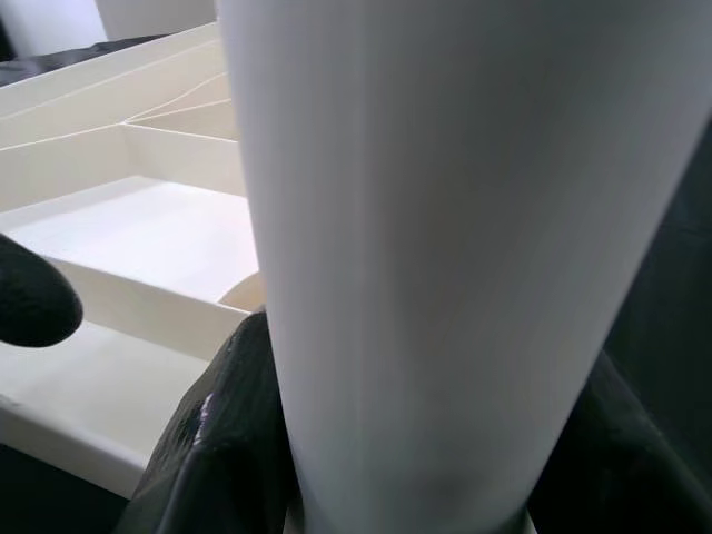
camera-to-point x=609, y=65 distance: 41 millimeters
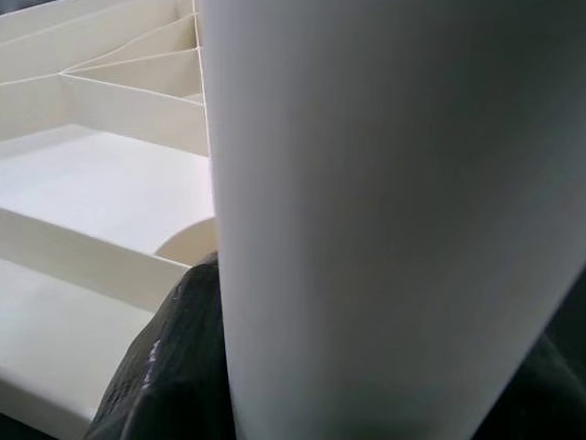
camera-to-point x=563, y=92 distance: 42 millimeters
